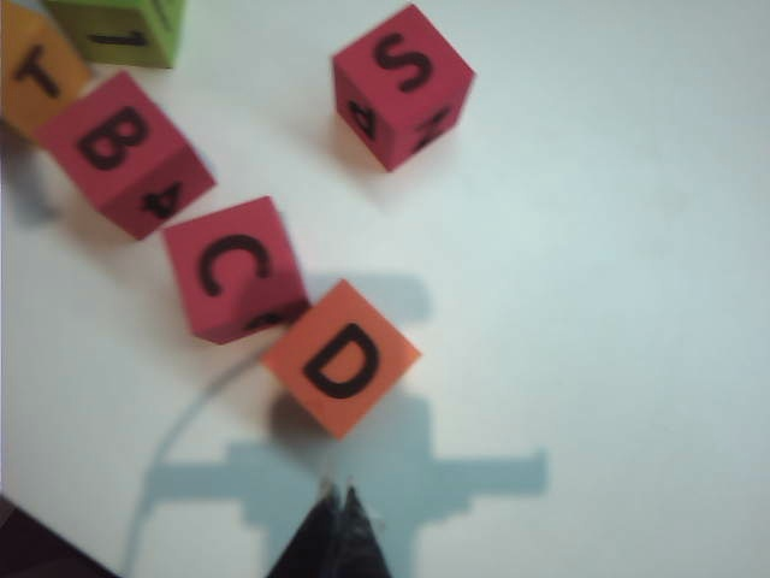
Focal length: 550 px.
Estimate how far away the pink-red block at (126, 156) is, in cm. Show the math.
Actual size ≈ 4.9 cm
Opposite edges: (84, 192), (169, 121)
Size in the image = √((169 − 84)² + (192 − 121)²) = 111 px
Depth = focal length × actual size / size in the image = 550 × 4.9 / 111 = 24.3 cm
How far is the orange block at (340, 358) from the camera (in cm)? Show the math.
Actual size ≈ 5.1 cm
Opposite edges: (298, 401), (382, 316)
Size in the image = √((382 − 298)² + (401 − 316)²) = 120 px
Depth = focal length × actual size / size in the image = 550 × 5.1 / 120 = 23.4 cm
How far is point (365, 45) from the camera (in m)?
0.266
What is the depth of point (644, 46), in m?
0.332
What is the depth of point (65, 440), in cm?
27.1
